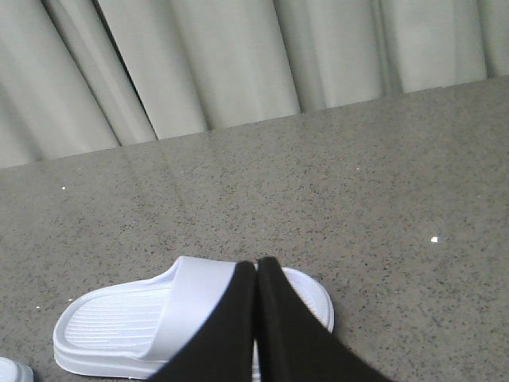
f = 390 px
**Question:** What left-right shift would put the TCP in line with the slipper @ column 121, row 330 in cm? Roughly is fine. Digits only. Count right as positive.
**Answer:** -11

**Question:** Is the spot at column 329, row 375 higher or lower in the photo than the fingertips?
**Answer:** lower

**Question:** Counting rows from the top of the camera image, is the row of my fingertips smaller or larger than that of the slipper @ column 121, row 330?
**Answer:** smaller

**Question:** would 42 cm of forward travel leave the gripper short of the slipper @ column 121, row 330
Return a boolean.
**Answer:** false

